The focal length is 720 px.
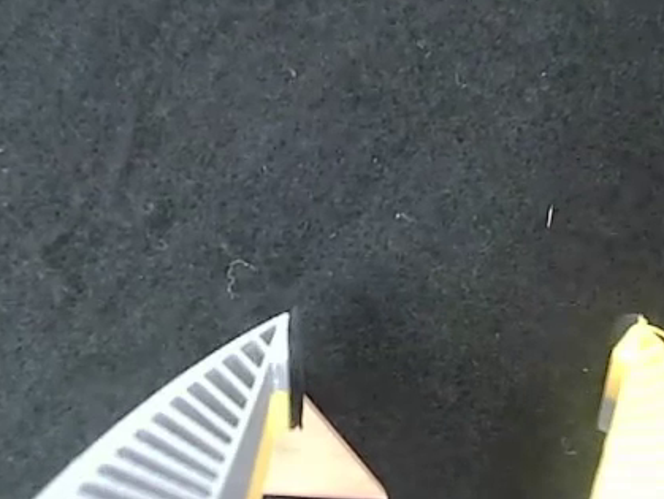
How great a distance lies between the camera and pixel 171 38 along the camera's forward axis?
142mm

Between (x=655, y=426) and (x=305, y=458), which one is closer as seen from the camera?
(x=655, y=426)

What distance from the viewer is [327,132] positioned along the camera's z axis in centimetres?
14.6

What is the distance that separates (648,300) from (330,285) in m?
0.069

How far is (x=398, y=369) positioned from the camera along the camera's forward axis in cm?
15.1

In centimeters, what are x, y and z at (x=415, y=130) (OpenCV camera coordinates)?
(1.7, -2.5, 14.8)

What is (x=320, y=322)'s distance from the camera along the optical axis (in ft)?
0.488

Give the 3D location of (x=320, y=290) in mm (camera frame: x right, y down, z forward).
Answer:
(-2, 8, 148)

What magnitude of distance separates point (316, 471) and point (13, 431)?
0.060 metres

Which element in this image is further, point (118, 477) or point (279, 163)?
point (279, 163)

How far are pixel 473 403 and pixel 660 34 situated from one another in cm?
8.8

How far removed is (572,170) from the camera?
5.99 inches

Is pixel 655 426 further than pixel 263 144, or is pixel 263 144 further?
pixel 263 144

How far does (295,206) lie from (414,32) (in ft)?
0.142

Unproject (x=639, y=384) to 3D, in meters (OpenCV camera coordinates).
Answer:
(0.044, 0.019, 0.104)

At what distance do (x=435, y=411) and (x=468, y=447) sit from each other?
0.42 inches

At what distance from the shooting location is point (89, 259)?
0.143 m

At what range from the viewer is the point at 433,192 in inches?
5.88

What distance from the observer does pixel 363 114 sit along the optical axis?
147 mm

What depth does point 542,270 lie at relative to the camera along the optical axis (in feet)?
0.502
